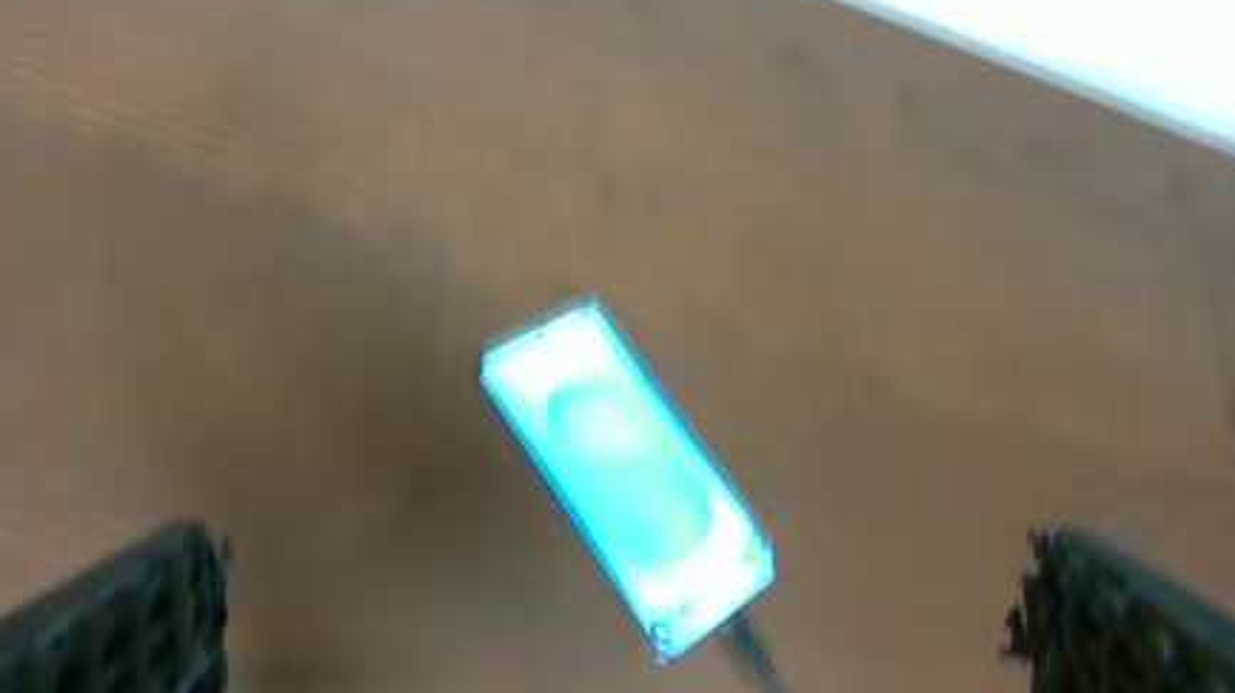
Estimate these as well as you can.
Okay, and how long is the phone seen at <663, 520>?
My estimate is 15.0 centimeters.
